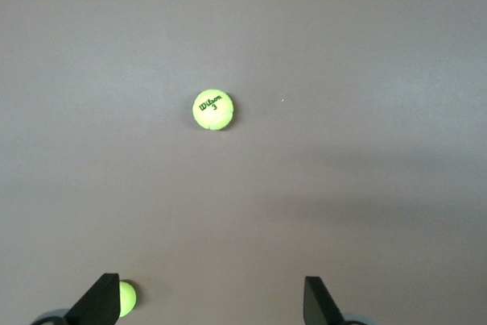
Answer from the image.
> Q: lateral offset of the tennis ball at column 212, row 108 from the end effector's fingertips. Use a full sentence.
I need to move sideways to line up with the tennis ball at column 212, row 108, and the move is 2.3 cm to the left.
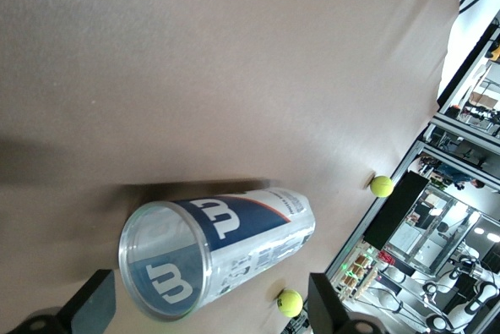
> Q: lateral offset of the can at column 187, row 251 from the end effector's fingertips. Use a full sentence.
I need to move sideways to line up with the can at column 187, row 251, and the move is 1.8 cm to the left.
